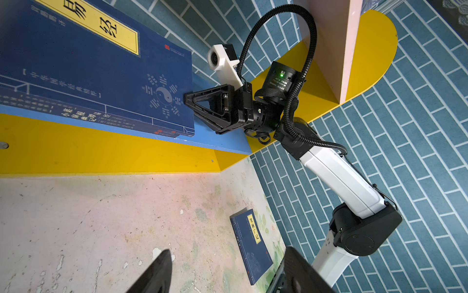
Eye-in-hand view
The lateral offset of the blue cover at column 64, row 66 from the gripper fingertips is 14.3 cm to the left.
The blue cover at column 64, row 66 sits 14.6 cm from the camera.
In the wrist view, the vertical jog that puts the tool tip in line with the blue cover at column 64, row 66 is 9.2 cm up.
